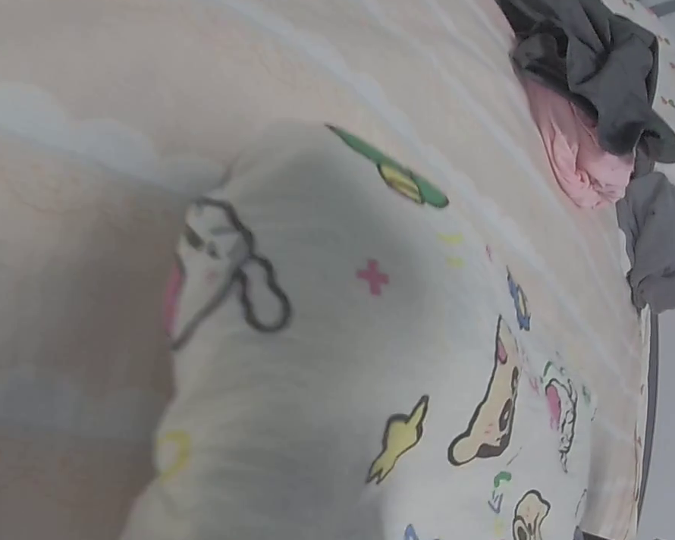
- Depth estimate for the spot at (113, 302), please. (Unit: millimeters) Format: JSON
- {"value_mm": 93}
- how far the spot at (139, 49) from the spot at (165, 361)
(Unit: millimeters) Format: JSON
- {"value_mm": 100}
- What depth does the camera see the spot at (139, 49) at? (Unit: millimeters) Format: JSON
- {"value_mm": 112}
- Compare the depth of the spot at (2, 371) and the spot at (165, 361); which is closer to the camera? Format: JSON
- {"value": "spot at (2, 371)"}
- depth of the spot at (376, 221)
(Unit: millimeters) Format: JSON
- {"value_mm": 91}
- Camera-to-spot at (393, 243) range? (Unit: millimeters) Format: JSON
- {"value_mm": 91}
